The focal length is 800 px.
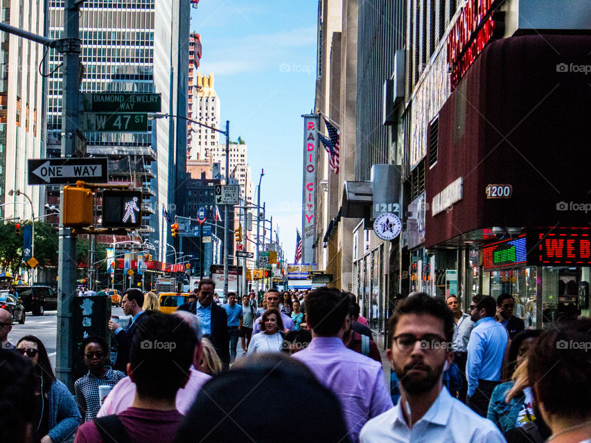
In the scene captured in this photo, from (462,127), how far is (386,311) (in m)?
16.1

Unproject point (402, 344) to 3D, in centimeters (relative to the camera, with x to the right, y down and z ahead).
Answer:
(46, 53, 345)

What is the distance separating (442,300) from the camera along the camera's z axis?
3700 millimetres

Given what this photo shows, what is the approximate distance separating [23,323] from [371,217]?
17766mm

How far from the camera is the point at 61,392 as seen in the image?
227 inches

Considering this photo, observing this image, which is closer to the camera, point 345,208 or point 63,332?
point 63,332

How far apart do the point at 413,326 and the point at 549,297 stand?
32.8 feet

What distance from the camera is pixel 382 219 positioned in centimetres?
2155

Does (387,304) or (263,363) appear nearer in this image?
(263,363)

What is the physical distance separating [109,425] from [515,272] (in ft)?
40.1

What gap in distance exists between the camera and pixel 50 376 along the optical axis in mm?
5821

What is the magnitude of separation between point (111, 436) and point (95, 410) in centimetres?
410

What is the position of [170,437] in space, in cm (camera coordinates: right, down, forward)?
(-44, 75, 278)

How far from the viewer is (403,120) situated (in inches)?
1107

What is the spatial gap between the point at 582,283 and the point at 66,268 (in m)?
7.77

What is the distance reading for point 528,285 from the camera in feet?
43.7

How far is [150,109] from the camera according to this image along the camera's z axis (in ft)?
37.5

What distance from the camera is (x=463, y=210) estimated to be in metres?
14.8

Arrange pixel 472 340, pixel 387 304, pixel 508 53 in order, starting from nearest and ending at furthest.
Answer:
pixel 472 340 → pixel 508 53 → pixel 387 304

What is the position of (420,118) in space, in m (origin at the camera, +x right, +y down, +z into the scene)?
(3.63, -2.97, 23.28)

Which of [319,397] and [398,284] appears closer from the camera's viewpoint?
[319,397]

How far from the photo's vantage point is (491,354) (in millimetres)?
8462

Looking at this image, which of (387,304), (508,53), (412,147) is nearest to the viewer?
(508,53)
